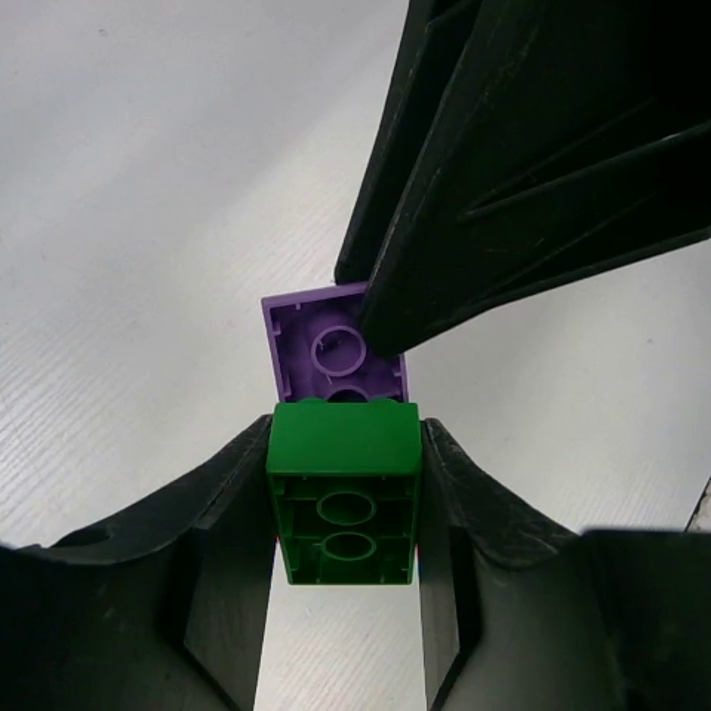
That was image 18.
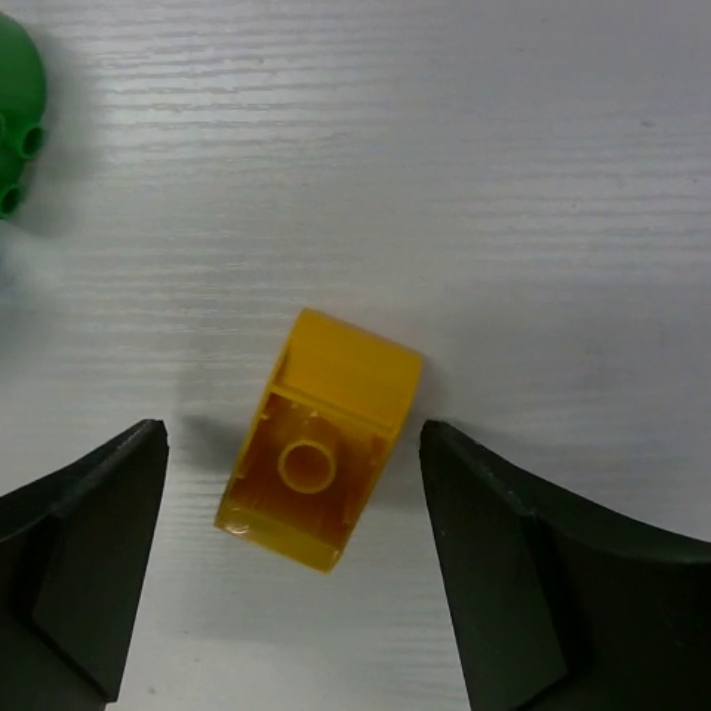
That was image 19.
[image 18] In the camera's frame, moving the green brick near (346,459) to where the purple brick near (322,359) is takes 0.6 centimetres left, 2.0 centimetres up and 1.8 centimetres forward.
